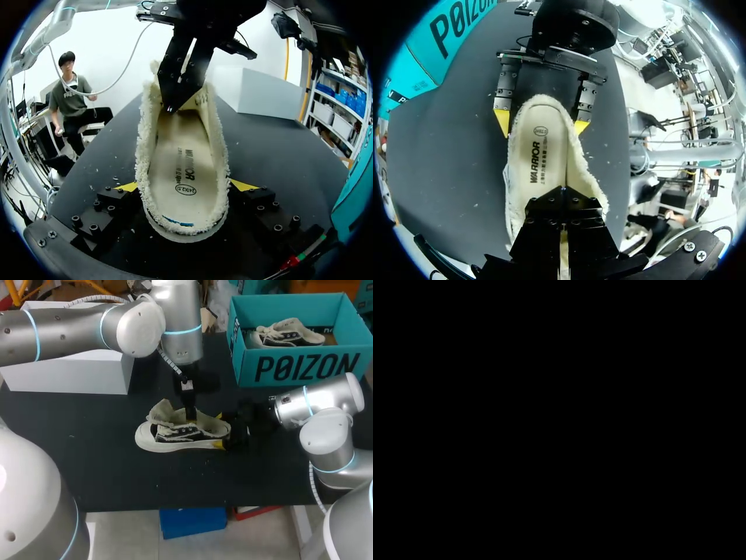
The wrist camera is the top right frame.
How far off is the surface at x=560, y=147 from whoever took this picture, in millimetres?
155
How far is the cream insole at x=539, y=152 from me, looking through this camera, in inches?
5.8
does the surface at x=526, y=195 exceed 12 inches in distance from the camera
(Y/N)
N
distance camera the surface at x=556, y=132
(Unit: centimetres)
15.5
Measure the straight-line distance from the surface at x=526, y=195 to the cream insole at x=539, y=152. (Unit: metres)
0.057
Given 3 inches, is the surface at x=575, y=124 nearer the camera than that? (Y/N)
N
